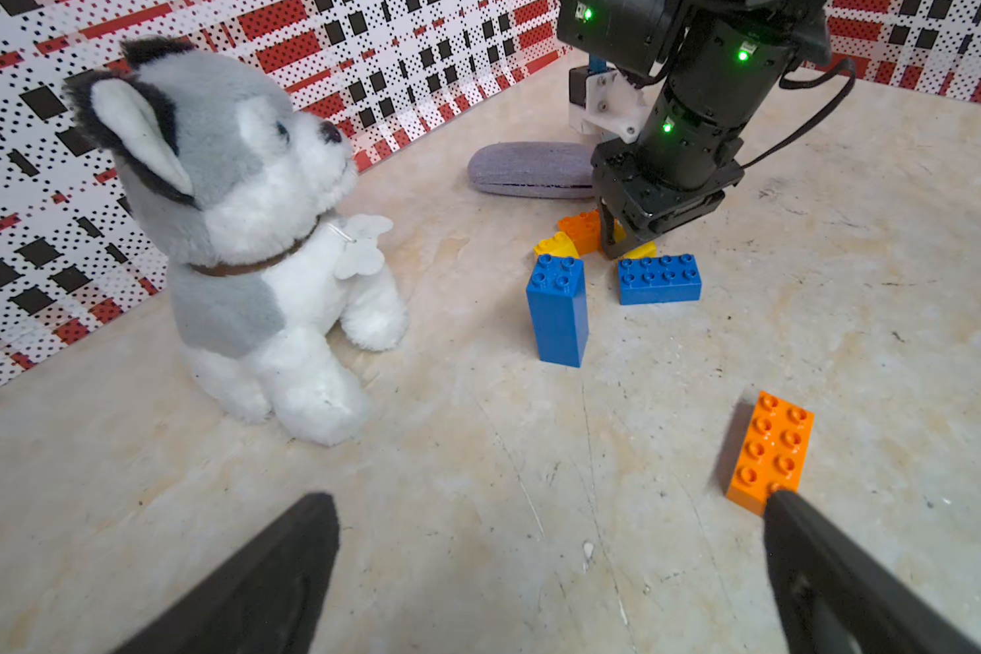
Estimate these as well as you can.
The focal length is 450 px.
Question: Swinging the camera right or left would put the stuffed dog closer to the centre of view. Which is it?
Answer: Left.

Question: Measuring in pixels up from the bottom edge of the photo, is the orange brick at (773, 453) at a lesser height than the stuffed dog?
Answer: Yes.

Question: Is it wrong to say that the orange brick at (773, 453) sits right of the stuffed dog from the camera's point of view?
Answer: No.

Question: Which side of the blue brick at (558, 279) is the midpoint between the blue brick at (558, 279) and the orange brick at (773, 453), left or right?
Answer: Right.

